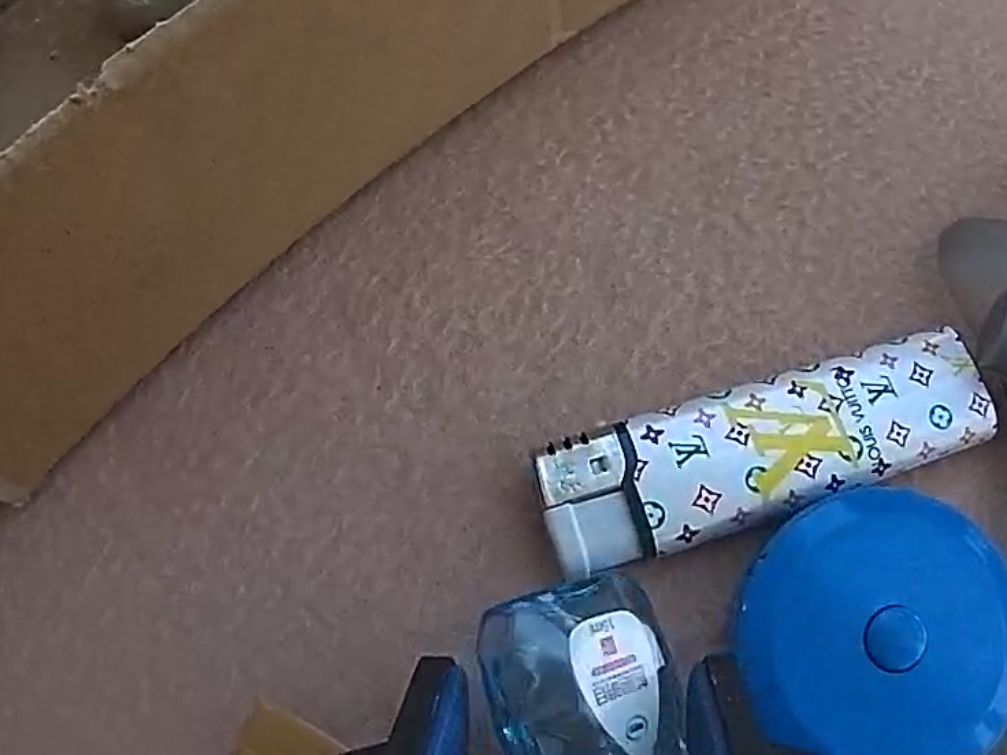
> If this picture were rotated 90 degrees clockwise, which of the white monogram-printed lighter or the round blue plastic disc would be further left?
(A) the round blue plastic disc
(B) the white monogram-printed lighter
A
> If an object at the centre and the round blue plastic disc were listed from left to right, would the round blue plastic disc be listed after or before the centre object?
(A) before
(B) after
B
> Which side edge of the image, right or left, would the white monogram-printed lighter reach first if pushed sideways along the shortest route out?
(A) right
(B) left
A
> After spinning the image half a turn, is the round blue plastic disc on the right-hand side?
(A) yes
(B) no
B
